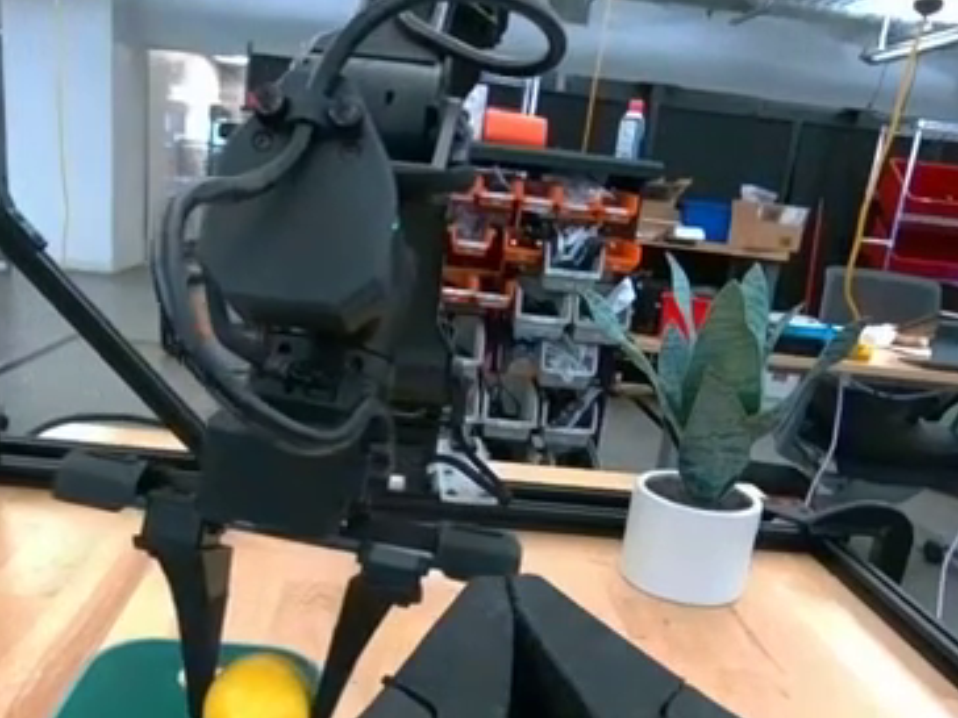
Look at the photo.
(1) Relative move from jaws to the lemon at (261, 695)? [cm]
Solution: Left 7.2 centimetres, down 14.2 centimetres, forward 17.9 centimetres.
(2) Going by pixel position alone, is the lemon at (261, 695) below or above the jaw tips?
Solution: Below.
